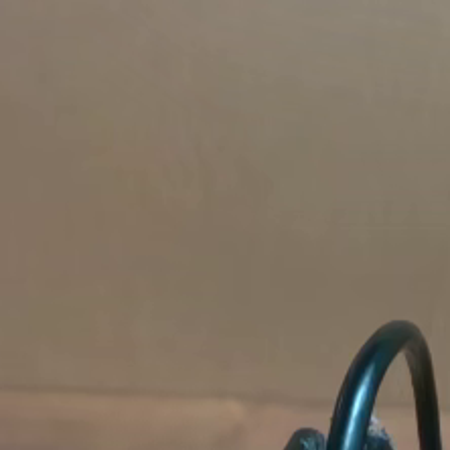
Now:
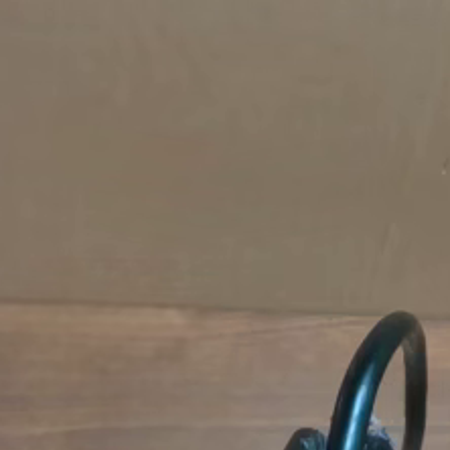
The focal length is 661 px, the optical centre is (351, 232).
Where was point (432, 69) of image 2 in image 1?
out of view
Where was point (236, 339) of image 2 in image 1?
[289, 428]
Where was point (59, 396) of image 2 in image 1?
out of view
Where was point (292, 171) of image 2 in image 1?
[341, 266]
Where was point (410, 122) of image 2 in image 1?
[448, 219]
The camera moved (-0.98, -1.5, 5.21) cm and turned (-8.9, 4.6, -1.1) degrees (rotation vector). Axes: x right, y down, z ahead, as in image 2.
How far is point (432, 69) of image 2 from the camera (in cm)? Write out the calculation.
Same point in image 1: out of view, so can't triangulate
Estimated depth ≈ 64.0 cm
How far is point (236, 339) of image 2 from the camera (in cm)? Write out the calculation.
Same point in image 1: (289, 428)
Lens distortion: small
Without the rotation = (289, 428) rotated by (8.9, -4.6, 1.1) degrees = (235, 320)
Shift in y = 320 − 339 = -19 px
Pixels from centre = 320 − 232 = 88 px
Depth = (focal length × move down − pixels from centre × move ahead) ÷ shift = (661 × (-1.5) − 88 × 5.21) ÷ (-19) = (-991.5 − 458.48) ÷ (-19) = -1449.98 ÷ (-19) = 76.3 cm
